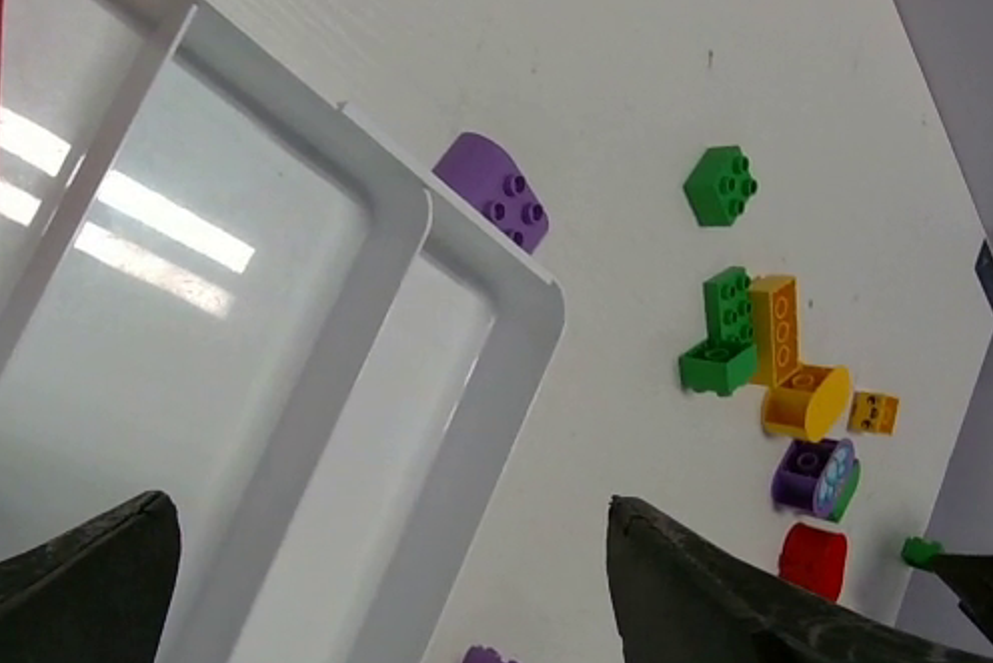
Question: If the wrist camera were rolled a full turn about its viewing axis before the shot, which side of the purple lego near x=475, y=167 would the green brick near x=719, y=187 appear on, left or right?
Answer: right

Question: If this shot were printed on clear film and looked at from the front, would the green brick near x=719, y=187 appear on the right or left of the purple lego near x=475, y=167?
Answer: right

